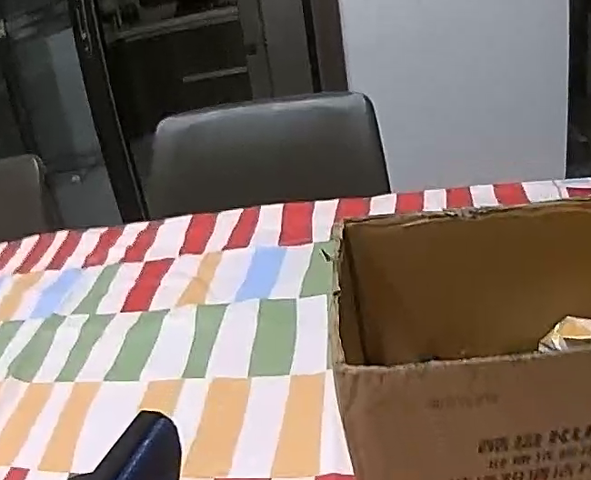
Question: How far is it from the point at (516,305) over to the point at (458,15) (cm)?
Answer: ~113.6 cm

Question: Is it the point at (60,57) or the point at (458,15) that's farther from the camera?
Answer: The point at (60,57)

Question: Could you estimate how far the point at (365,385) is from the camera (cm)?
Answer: ~24.6 cm

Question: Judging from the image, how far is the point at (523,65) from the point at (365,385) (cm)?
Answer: ~133.8 cm

